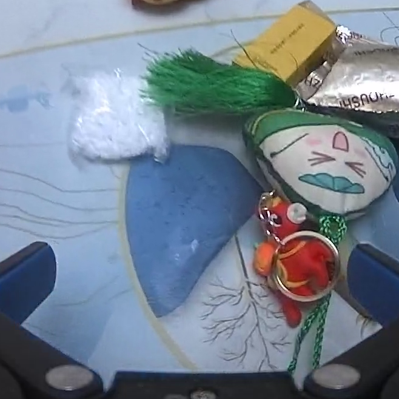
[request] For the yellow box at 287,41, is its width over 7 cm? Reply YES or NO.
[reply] NO.
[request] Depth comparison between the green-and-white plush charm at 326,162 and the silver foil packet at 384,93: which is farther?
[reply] The silver foil packet.
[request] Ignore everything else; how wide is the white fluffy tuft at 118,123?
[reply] Approximately 5.0 cm.
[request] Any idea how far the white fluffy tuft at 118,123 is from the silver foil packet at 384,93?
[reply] Approximately 13.9 cm.
